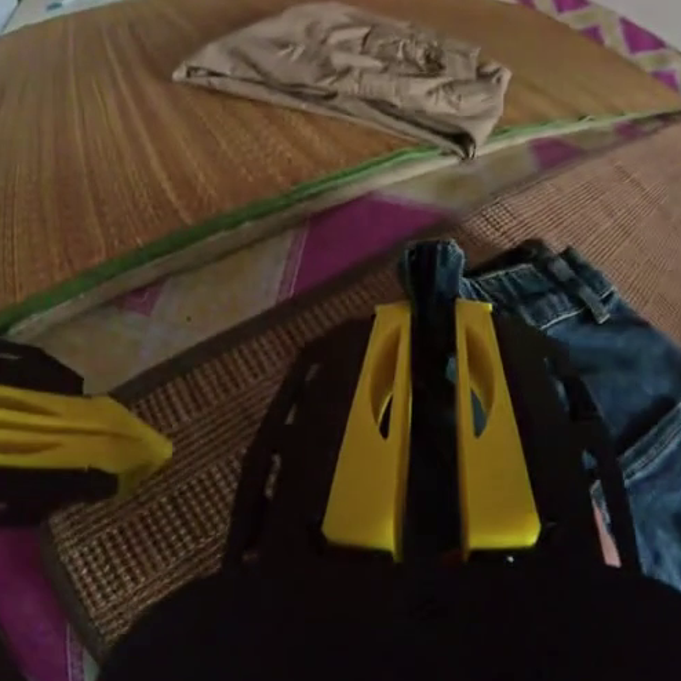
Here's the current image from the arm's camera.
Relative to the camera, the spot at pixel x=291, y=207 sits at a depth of 334 mm.
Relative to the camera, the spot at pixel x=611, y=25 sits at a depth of 1037 mm.
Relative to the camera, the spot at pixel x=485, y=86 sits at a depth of 477 mm.
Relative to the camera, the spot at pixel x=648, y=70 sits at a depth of 1017 mm.
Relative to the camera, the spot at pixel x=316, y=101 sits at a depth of 418 mm.
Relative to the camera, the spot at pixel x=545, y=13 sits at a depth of 1226 mm.
